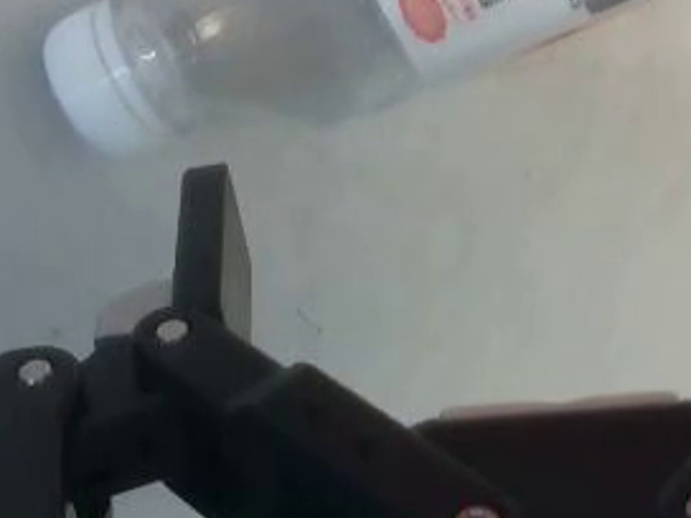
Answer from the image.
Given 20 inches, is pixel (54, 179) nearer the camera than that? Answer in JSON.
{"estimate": true}
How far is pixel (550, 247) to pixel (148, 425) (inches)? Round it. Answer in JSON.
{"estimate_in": 10}
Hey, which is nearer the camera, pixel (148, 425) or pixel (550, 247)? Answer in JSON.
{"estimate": "pixel (148, 425)"}
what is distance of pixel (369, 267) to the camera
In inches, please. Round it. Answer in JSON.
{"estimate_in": 16}
